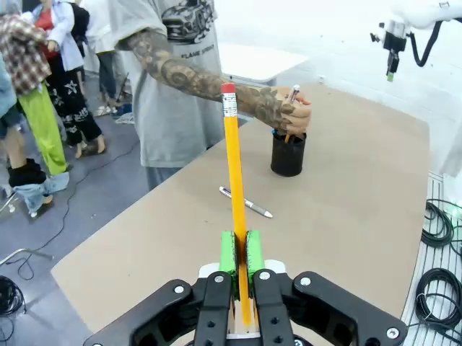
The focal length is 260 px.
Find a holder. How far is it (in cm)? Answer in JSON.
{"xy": [288, 151], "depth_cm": 59.0}
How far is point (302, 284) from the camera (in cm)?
9.6
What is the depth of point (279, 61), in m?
1.387
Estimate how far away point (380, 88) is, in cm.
167.3
